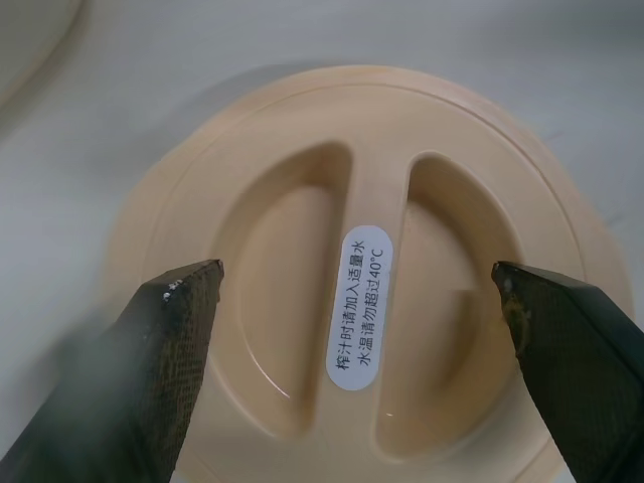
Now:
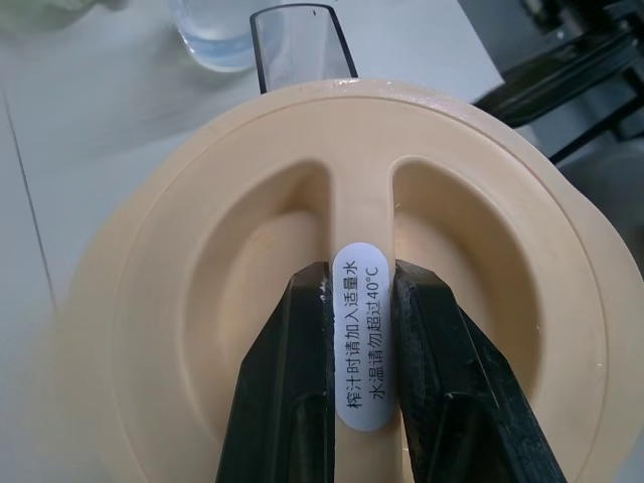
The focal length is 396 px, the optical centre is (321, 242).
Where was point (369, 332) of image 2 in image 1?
moved
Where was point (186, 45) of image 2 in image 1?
out of view
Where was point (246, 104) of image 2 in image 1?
moved
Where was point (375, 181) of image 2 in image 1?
moved
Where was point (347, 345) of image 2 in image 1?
moved
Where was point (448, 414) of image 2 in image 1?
on the gripper
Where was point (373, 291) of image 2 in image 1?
moved
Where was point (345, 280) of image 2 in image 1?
moved
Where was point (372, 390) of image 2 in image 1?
moved
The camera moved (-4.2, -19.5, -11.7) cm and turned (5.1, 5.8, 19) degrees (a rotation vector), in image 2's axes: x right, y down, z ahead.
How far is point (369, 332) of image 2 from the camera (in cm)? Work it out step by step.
In image 1: it moved, so can't triangulate
Depth by eye ≈ 8.7 cm
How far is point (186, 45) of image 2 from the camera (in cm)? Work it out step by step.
In image 1: out of view, so can't triangulate
Depth by eye ≈ 31.8 cm
